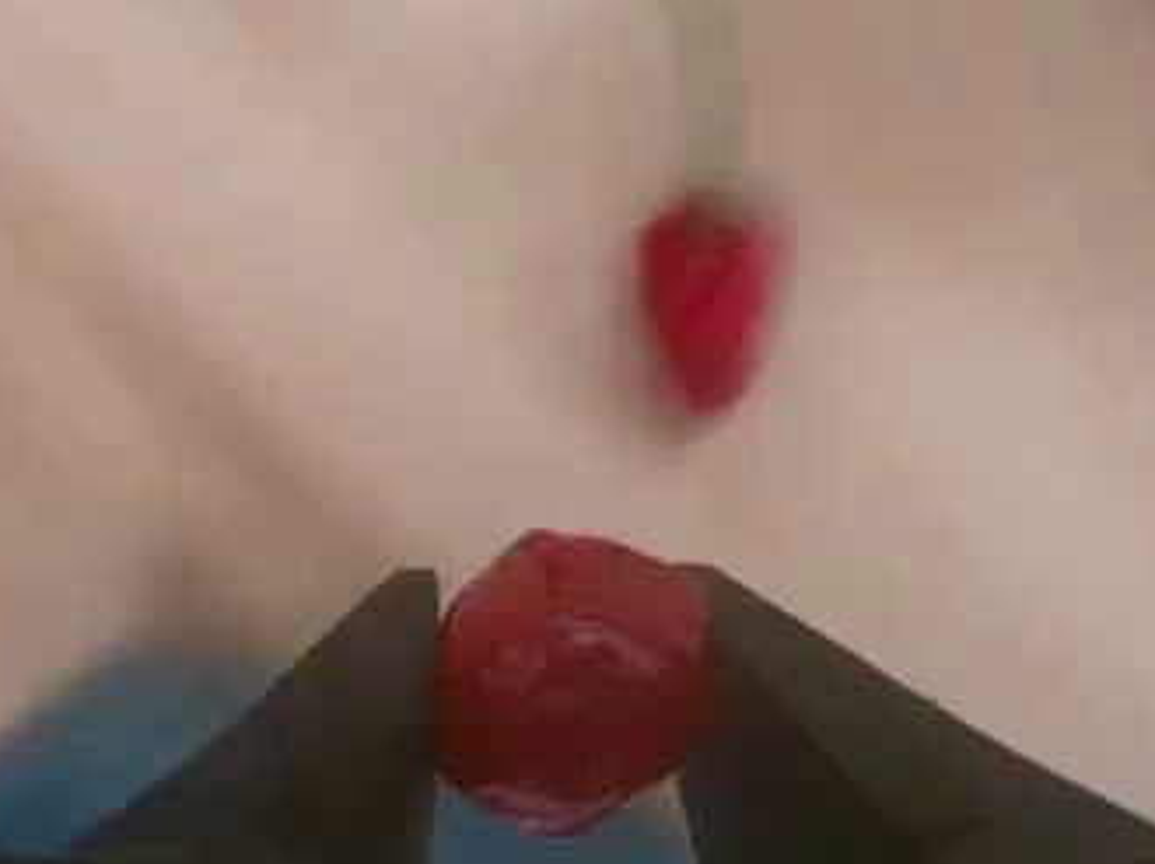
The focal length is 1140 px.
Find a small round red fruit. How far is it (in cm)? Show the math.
Location: (565, 673)
Endpoints: (572, 536), (572, 830)
Size in the image = 830 − 536 = 294 px
True size ≈ 2.3 cm
Distance = focal length × true size ÷ size in the image = 1140 × 2.3 ÷ 294 = 8.9 cm
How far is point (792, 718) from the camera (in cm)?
7.4
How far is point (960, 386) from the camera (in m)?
0.161
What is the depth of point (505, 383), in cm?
18.5
